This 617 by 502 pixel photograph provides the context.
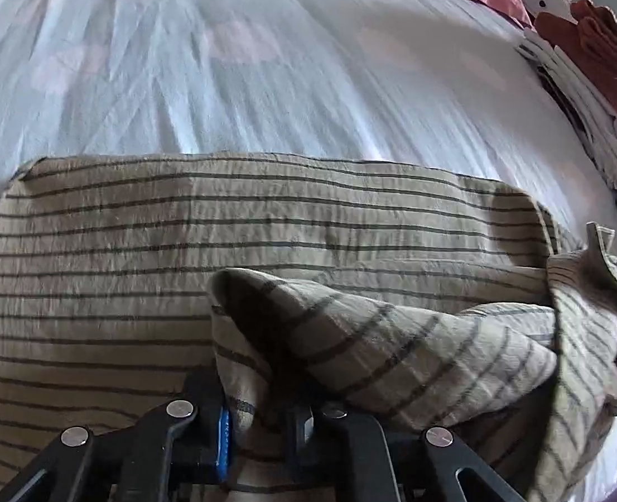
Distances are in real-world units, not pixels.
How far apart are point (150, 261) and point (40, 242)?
66mm

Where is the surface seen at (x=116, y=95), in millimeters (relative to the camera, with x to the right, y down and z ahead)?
(-133, -114, 201)

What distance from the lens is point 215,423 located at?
0.074 m

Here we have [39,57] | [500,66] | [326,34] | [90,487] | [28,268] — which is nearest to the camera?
[90,487]

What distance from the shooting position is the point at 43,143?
172 mm

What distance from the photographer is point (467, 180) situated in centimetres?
22.5

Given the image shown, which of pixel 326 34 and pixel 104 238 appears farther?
pixel 326 34

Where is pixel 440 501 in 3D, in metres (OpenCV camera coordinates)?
(0.029, 0.048, 0.052)

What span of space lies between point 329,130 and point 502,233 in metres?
0.141

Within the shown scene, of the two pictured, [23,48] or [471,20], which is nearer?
[23,48]

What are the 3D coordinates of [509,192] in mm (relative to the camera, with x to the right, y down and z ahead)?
(151, -43, 224)

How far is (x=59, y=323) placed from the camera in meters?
0.129

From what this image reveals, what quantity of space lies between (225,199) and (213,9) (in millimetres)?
243

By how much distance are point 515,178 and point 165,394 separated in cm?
32.0

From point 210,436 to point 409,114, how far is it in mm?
270

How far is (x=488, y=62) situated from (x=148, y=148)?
0.446 metres

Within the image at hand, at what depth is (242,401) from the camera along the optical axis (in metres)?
0.085

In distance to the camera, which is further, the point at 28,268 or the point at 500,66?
the point at 500,66

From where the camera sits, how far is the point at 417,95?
28.0 centimetres

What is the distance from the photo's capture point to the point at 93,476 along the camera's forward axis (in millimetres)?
51

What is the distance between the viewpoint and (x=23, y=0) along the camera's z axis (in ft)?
0.781

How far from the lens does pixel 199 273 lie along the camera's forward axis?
6.09 inches

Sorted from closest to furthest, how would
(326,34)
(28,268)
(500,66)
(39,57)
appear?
(28,268) < (39,57) < (326,34) < (500,66)
